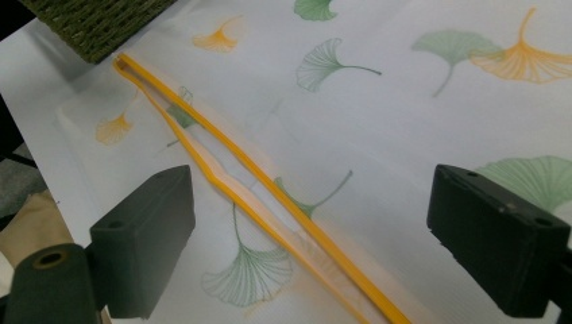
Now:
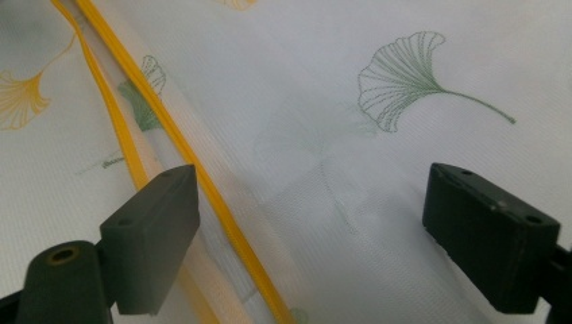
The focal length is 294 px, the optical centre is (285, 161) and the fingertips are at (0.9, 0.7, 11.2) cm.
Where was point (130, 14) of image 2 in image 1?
[166, 69]
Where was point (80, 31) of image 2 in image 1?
[141, 86]
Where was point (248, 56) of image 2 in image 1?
[235, 74]
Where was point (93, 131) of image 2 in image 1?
[159, 133]
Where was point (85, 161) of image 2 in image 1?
[157, 147]
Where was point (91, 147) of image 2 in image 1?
[159, 140]
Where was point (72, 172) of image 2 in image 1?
[151, 156]
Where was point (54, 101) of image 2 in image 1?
[135, 123]
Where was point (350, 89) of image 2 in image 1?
[292, 78]
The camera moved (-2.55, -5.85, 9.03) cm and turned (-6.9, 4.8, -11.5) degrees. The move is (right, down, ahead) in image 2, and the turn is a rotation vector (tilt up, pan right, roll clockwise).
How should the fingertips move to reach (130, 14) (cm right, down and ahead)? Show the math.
Match in image 1: (166, 69)
Lens distortion: small
Without the rotation = (166, 69) rotated by (6.9, -4.8, 11.5) degrees = (156, -3)
Disparity in x = 156 − 130 = 26 px
Pixels from centre = 156 − 285 = -129 px
Depth = (focal length × move right − pixels from centre × move ahead) ÷ disparity = (294 × (-2.55) − (-129) × 9.03) ÷ 26 = (-749.7 − (-1164.87)) ÷ 26 = 415.17 ÷ 26 = 16.0 cm
Right of the camera = (x − centre x) × depth ÷ focal length = (130 − 285) × 16.0 ÷ 294 = -8.4 cm
Down from the camera = (y − centre y) × depth ÷ focal length = (14 − 161) × 16.0 ÷ 294 = -8.0 cm
Offset = (right, down, depth) − fingertips = (-8.4, -8.0, 16.0) − (0.9, 0.7, 11.2) = (-9.3, -8.7, 4.8) cm
Between the fingers? no
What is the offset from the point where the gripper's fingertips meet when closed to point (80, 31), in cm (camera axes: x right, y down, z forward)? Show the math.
Match in image 1: (141, 86)
Lens distortion: small
Without the rotation = (141, 86) rotated by (6.9, -4.8, 11.5) degrees = (125, 10)
Disparity in x = 125 − 80 = 45 px
Pixels from centre = 125 − 285 = -160 px
Depth = (focal length × move right − pixels from centre × move ahead) ÷ disparity = (294 × (-2.55) − (-160) × 9.03) ÷ 45 = (-749.7 − (-1444.8)) ÷ 45 = 695.1 ÷ 45 = 15.4 cm
Right of the camera = (x − centre x) × depth ÷ focal length = (80 − 285) × 15.4 ÷ 294 = -10.7 cm
Down from the camera = (y − centre y) × depth ÷ focal length = (31 − 161) × 15.4 ÷ 294 = -6.8 cm
Offset = (right, down, depth) − fingertips = (-10.7, -6.8, 15.4) − (0.9, 0.7, 11.2) = (-11.6, -7.5, 4.2) cm
Between the fingers? no
